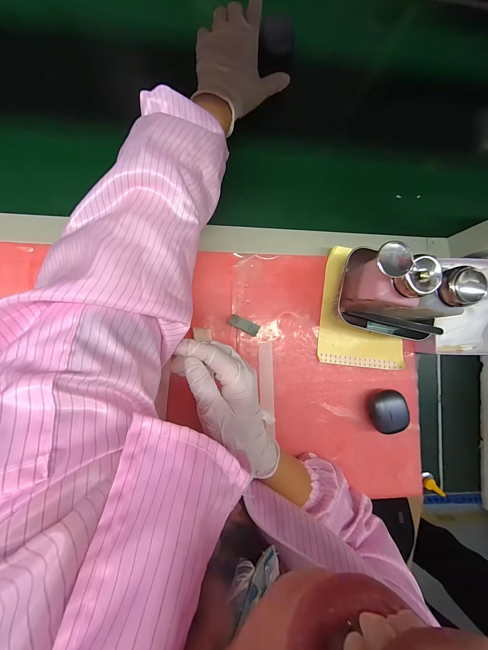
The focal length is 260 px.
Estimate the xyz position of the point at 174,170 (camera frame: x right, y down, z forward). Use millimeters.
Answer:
(-58, -128, 215)

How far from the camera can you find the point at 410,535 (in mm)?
548

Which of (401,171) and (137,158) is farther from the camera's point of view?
(401,171)

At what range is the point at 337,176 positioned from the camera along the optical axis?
0.696 metres

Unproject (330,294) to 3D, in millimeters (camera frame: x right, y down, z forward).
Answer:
(121, -43, 366)

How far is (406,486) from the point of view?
376 millimetres

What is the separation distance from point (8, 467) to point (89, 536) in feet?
0.151

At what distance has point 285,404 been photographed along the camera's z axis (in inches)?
14.16

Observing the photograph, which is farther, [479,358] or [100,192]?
[479,358]

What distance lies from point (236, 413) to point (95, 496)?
0.132 meters

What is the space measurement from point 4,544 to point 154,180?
0.233 m

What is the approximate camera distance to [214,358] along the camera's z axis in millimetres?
235

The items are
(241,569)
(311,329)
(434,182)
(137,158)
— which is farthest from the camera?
(434,182)

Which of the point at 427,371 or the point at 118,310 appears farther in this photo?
the point at 427,371

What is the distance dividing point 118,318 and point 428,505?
5.527 feet

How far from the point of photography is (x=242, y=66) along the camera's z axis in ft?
1.092

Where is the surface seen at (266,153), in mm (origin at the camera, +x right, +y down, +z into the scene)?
(66, -499, 754)

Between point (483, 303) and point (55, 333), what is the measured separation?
0.498 metres

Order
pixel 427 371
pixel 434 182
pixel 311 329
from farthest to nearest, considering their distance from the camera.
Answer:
pixel 434 182 → pixel 427 371 → pixel 311 329

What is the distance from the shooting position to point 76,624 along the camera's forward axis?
89mm

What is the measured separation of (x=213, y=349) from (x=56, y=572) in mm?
162

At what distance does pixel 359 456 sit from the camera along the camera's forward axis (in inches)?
14.73

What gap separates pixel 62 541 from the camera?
9.7cm
